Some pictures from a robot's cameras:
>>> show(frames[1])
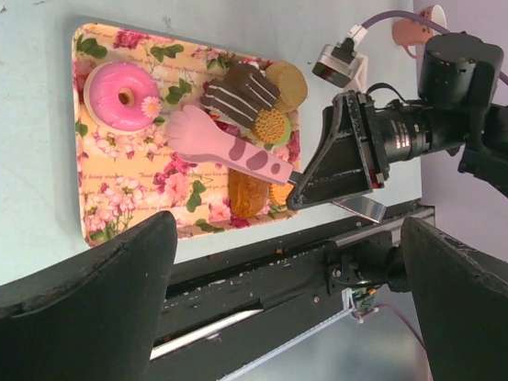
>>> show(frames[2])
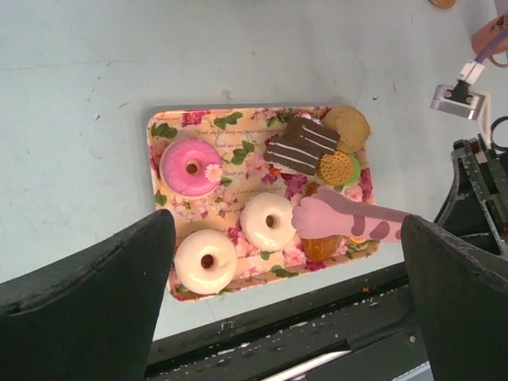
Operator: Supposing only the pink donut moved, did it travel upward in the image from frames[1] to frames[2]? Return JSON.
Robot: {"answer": "no"}
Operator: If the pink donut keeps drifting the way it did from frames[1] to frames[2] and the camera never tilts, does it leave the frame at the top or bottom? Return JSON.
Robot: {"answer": "bottom"}
